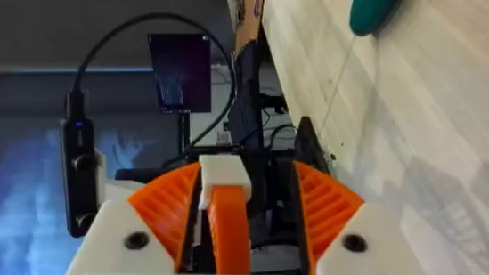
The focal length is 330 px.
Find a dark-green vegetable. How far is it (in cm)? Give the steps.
Pixel: (376, 13)
Edges: (349, 18), (388, 18)
Size in pixels = 388 - 349 = 39 px
True size ~ 3.5 cm
Distance = focal length * true size / size in pixels = 330 * 3.5 / 39 = 29.6 cm
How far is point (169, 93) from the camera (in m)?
2.187
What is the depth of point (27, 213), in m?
2.463
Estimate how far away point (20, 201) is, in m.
2.505
